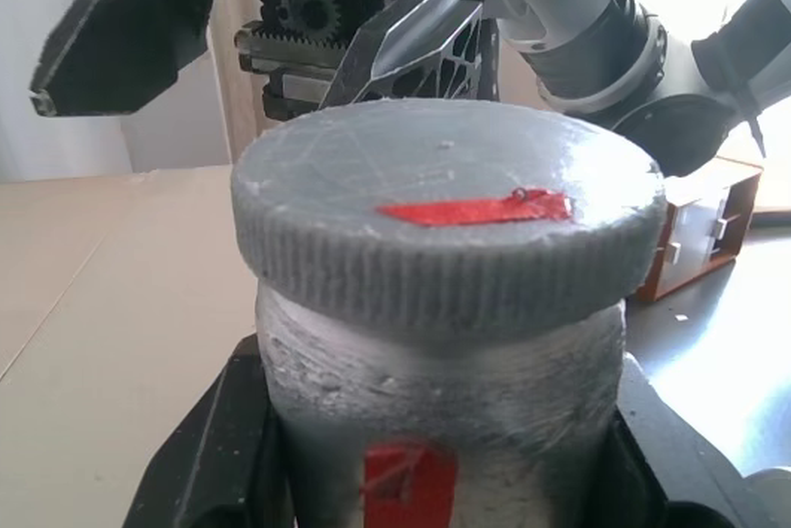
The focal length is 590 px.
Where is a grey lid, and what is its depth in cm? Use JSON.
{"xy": [449, 225], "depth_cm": 5.5}
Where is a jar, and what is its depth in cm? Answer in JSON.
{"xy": [443, 436], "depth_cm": 6.0}
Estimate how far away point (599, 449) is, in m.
0.069
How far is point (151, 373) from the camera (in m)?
0.366
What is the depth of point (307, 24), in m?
0.157
